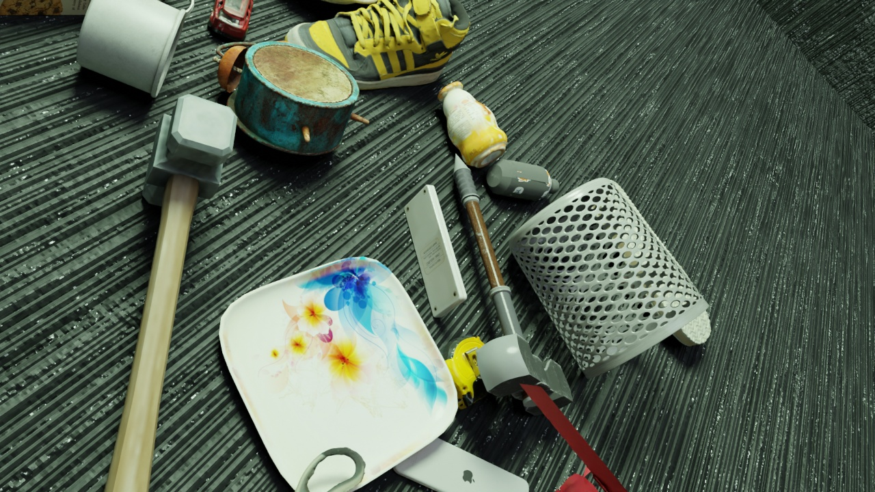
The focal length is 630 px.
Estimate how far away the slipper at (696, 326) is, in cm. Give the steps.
Edge pixels: (616, 183), (685, 345)
Actual size across the view ~ 24.8 cm
Apparent size = sqrt((685 - 616)**2 + (345 - 183)**2) = 176 px
Depth = focal length * actual size / apparent size = 630 * 24.8 / 176 = 88.8 cm
